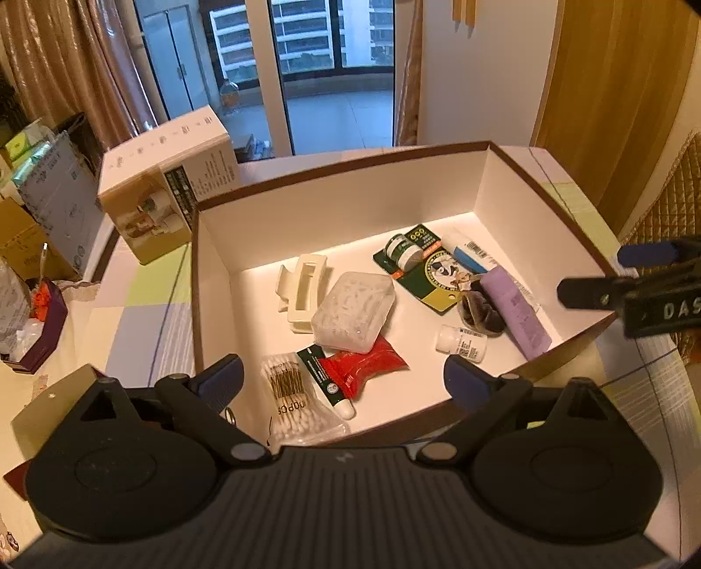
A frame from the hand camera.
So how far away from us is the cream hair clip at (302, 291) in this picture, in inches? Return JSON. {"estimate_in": 14.1}
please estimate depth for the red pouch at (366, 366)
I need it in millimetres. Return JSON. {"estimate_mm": 293}
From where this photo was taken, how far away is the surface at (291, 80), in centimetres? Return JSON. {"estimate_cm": 260.4}
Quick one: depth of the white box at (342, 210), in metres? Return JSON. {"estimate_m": 0.373}
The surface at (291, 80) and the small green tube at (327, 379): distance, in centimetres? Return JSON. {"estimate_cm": 307.0}
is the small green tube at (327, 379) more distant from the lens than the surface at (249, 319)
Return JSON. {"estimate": false}
